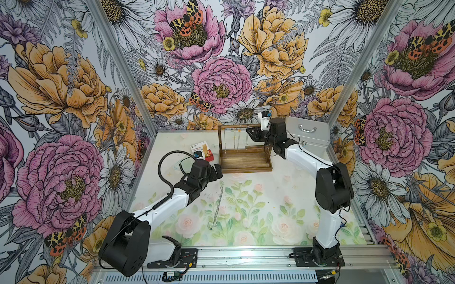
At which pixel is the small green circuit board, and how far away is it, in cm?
(167, 275), 73.1 cm
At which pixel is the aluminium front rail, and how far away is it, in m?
(246, 265), 0.752 m
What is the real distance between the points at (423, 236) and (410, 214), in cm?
7.8
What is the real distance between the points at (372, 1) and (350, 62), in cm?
25.1
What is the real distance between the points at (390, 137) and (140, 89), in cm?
126.4
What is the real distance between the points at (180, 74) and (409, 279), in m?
1.347
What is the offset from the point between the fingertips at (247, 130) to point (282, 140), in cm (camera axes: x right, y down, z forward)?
12.7, 5.9, -19.4
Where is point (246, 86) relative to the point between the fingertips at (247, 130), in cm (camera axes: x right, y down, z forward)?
0.3, -26.0, 9.7
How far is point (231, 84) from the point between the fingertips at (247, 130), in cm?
29.4
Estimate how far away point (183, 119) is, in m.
1.209
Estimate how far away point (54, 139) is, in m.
0.572
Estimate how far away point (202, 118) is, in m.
1.199
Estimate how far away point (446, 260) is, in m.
0.570
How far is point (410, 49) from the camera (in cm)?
68.0
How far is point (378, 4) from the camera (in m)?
0.743
